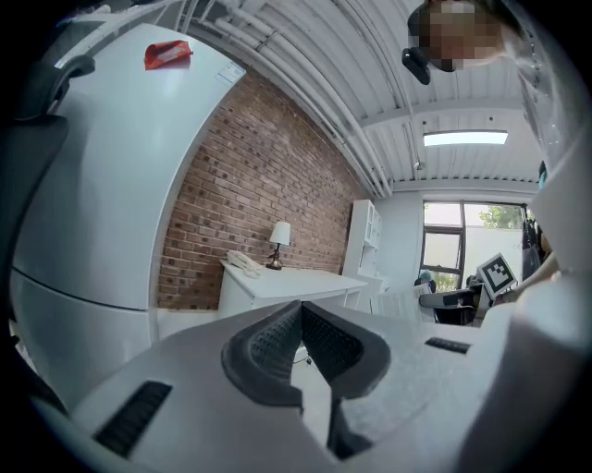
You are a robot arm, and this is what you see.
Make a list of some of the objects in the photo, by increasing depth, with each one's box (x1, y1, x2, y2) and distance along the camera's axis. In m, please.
white table lamp: [266, 222, 290, 271], 1.056 m
white tall cabinet: [342, 200, 389, 312], 1.577 m

